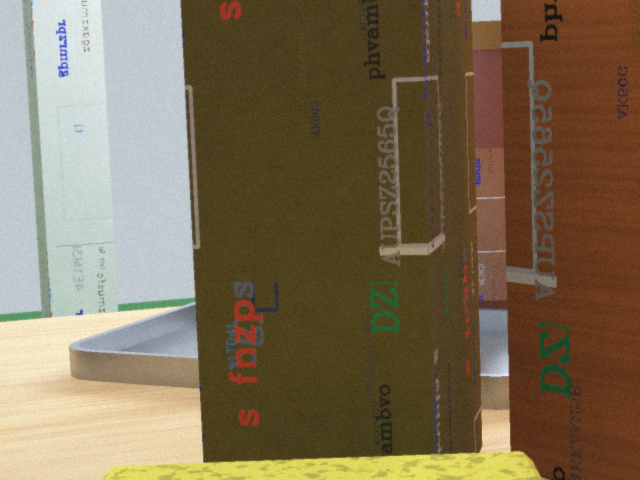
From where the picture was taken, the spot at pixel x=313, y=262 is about 0.37 m away.
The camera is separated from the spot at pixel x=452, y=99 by 0.40 m.
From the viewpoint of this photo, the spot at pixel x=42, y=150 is 1.77 m away.
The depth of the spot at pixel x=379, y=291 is 0.37 m.
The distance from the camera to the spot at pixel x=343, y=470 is 0.33 m.
